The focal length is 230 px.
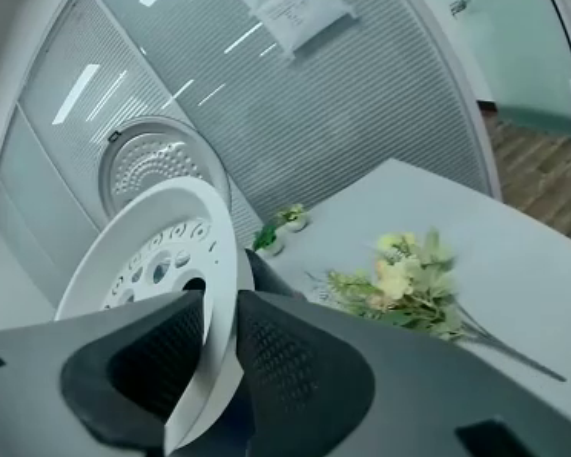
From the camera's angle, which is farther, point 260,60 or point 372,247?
point 260,60

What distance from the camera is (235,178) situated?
1055mm

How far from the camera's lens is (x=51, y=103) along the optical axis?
0.831m

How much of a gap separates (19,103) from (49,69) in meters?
0.528

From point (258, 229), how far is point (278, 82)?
0.700 metres

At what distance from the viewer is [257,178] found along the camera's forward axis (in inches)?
41.43

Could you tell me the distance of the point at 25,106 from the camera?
824mm

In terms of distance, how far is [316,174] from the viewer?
3.385 feet

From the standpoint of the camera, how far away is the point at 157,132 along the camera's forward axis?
303mm

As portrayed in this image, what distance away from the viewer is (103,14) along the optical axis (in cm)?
59.7

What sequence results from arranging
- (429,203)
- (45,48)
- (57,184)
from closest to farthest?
1. (429,203)
2. (45,48)
3. (57,184)

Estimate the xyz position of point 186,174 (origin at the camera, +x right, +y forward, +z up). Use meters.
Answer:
(-0.156, 0.338, 0.085)

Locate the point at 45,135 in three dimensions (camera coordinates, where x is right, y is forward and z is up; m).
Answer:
(-1.623, 0.945, 0.574)

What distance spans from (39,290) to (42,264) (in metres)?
0.783

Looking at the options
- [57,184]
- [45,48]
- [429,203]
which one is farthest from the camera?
[57,184]

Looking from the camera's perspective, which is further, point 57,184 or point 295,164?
point 57,184

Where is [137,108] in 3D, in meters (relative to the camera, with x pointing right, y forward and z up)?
(-0.710, 0.870, 0.582)

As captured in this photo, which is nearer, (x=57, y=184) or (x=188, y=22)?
(x=188, y=22)

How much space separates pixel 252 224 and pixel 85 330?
1.117m

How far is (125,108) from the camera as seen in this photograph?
34.15 inches

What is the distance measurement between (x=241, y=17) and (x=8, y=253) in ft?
12.333

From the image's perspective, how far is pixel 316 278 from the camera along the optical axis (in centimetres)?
53.1

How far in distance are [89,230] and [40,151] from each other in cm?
73.2
